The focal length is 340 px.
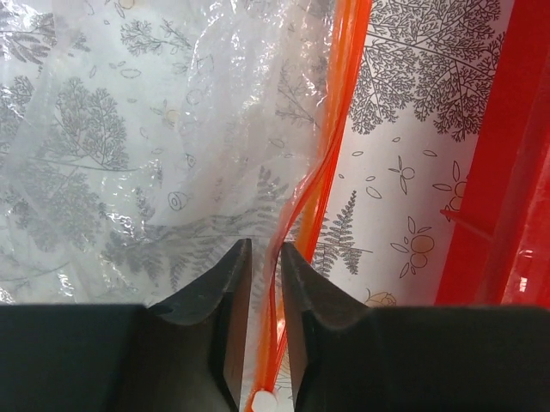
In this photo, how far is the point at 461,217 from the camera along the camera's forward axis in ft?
0.550

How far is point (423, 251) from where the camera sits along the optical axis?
0.624 feet

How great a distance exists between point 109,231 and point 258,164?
0.099m

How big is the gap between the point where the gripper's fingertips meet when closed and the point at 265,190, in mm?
49

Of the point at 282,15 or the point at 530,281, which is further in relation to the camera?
the point at 282,15

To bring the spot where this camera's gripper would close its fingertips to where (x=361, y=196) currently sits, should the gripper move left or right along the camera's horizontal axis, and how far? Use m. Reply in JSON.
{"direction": "right", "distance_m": 0.053}

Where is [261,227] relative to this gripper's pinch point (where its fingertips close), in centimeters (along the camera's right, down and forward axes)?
(-0.2, -0.7, 4.5)

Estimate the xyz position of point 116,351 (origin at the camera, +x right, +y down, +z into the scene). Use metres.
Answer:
(-0.014, 0.013, 0.030)

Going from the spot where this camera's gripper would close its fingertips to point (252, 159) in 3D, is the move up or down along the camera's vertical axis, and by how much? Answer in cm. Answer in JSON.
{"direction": "up", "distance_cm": 4.5}

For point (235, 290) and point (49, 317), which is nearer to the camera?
point (49, 317)

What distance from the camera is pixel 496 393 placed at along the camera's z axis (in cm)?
2.8

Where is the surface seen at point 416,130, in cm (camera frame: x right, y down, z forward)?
(7.8, -4.2, 17.6)

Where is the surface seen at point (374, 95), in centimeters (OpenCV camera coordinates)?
(5.5, -5.9, 17.4)

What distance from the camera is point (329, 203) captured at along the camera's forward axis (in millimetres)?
188

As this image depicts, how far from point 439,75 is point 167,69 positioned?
141 millimetres

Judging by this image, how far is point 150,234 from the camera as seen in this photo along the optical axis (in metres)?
0.200

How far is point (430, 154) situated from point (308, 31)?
91 millimetres

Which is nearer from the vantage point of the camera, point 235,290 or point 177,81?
point 235,290

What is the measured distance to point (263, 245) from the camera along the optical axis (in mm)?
196

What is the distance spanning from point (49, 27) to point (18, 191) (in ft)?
0.313

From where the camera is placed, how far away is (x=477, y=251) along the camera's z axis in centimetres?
15.3

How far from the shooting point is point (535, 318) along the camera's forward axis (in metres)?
0.032

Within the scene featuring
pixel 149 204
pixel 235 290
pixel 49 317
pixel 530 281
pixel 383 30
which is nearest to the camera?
pixel 49 317

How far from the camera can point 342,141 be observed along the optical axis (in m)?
0.180

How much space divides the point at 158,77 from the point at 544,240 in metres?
0.184

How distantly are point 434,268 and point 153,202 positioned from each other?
166 mm

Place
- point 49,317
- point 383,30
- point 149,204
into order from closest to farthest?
point 49,317 → point 383,30 → point 149,204
